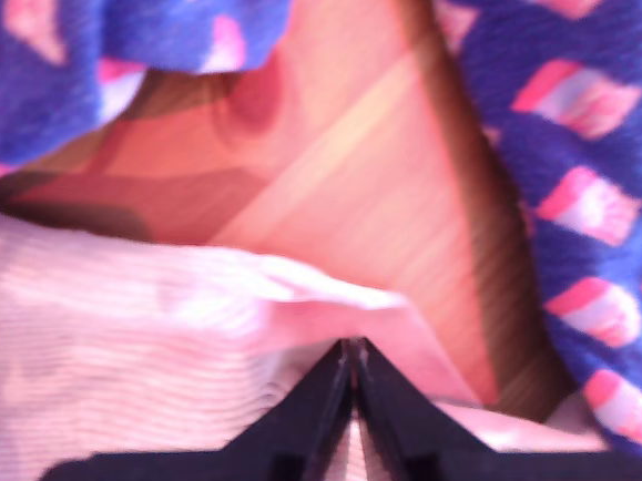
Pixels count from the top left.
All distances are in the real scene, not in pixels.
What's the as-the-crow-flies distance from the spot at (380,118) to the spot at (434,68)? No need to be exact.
2 cm or so.
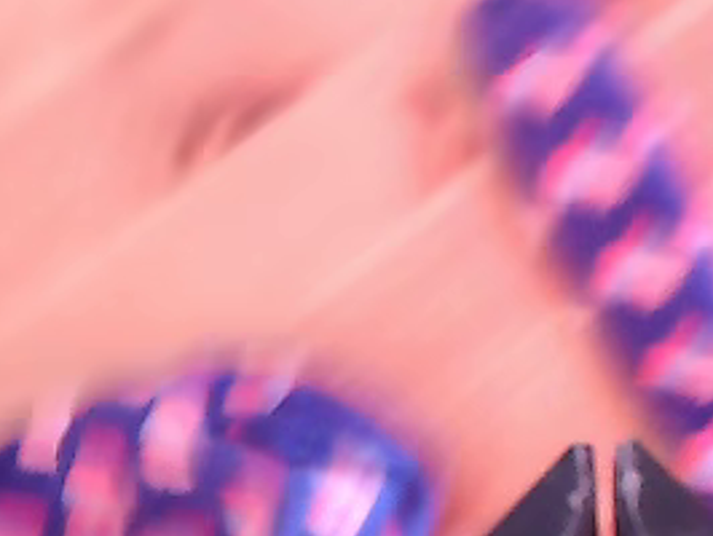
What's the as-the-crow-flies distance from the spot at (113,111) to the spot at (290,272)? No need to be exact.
7 cm or so.
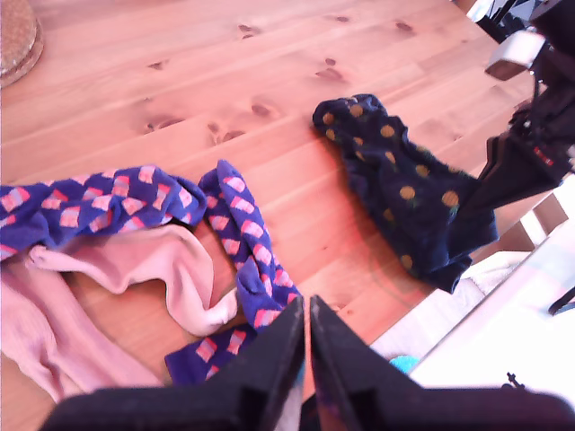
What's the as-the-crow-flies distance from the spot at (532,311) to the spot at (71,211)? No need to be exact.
46 cm or so.
